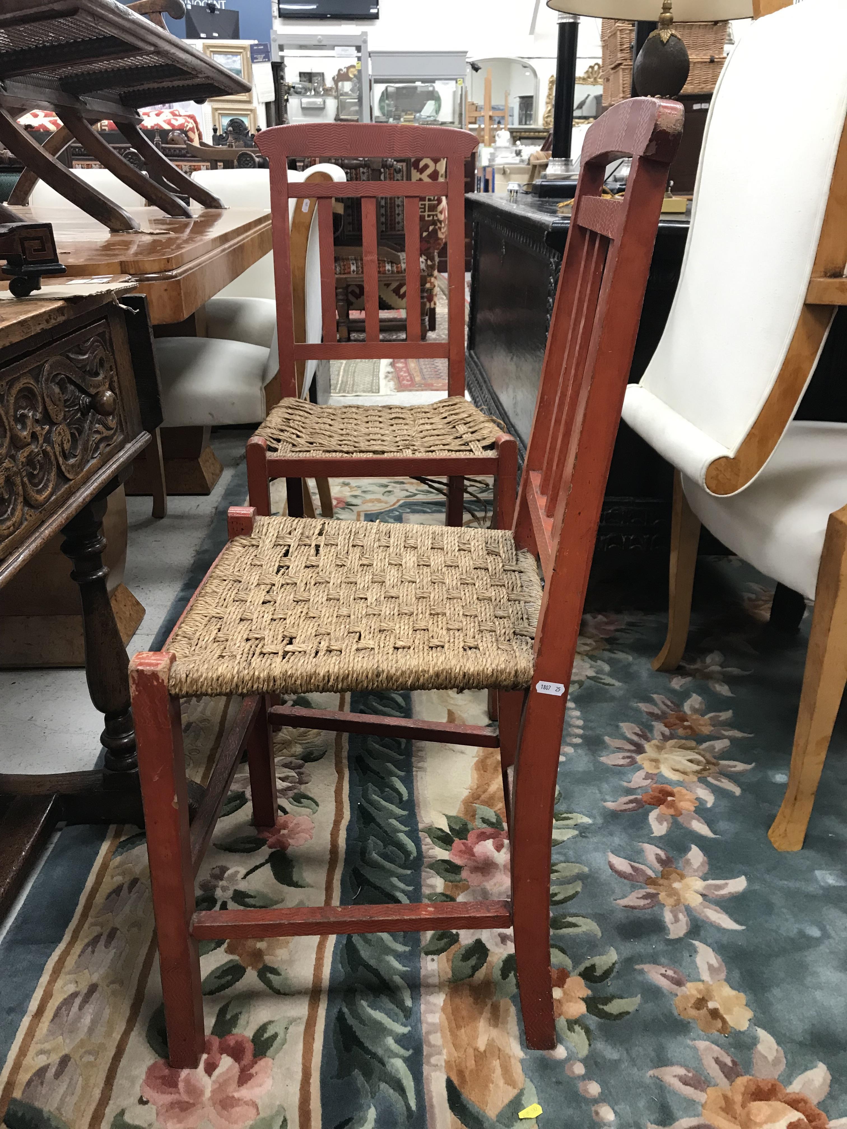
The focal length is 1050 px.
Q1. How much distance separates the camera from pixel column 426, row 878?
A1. 1.44 m

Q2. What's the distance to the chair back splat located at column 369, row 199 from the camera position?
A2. 1.91 m

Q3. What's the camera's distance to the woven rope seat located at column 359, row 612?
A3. 1.18 m

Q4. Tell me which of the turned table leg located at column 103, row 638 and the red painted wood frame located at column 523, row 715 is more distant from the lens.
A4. The turned table leg

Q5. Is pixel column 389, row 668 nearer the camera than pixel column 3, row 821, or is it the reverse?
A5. Pixel column 389, row 668

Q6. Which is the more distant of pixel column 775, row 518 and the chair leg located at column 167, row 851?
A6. Pixel column 775, row 518

